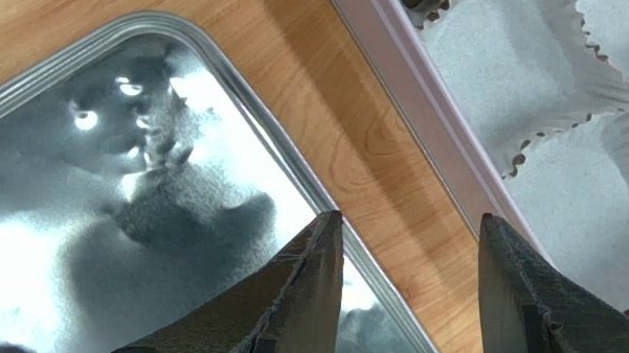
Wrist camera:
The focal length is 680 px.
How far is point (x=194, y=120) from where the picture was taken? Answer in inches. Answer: I'd say 8.8 inches.
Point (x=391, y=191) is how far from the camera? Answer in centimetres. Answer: 24.0 centimetres.
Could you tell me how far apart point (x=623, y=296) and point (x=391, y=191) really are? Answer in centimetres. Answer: Looks like 9.0 centimetres.
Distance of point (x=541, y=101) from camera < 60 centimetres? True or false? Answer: True.
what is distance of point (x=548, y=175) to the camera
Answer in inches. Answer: It's roughly 9.5 inches from the lens.
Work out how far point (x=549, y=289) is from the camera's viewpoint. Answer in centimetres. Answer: The depth is 9.7 centimetres.
